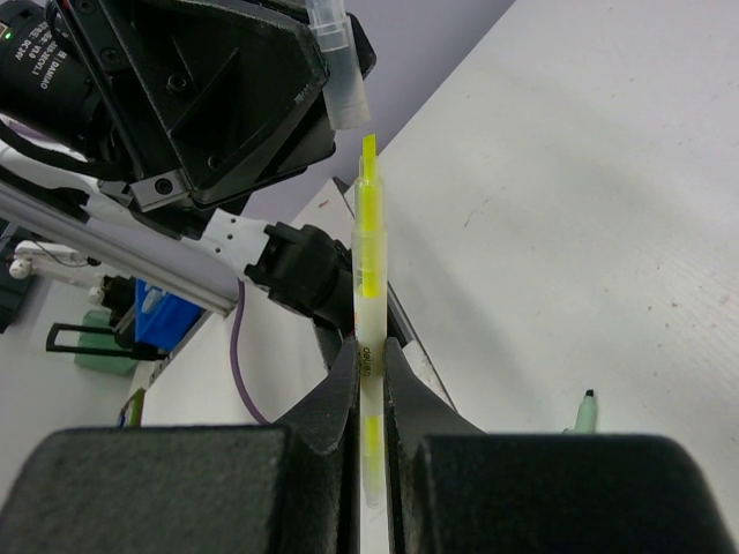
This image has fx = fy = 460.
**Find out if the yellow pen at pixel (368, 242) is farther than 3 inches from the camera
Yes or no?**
Yes.

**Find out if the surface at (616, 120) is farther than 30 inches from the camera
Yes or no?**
No.

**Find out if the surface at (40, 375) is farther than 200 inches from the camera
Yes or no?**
No.

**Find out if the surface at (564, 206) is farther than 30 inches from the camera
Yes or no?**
No.

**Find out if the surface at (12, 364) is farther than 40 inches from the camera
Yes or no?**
Yes.

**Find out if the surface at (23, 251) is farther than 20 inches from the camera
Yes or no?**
Yes.

